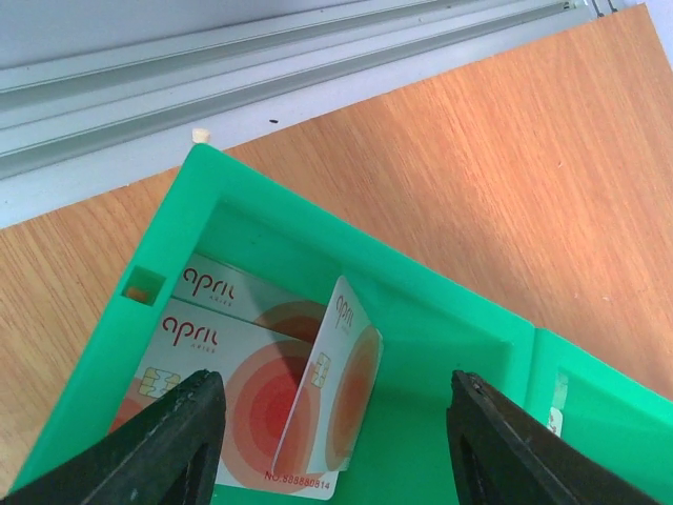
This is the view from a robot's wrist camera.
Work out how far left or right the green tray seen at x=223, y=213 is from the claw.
Left: 2.8cm

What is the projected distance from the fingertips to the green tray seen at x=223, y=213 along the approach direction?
2.5cm

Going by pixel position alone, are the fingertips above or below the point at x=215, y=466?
Above

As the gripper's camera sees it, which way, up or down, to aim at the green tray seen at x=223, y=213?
Up

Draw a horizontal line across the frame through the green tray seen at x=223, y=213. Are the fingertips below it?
Yes

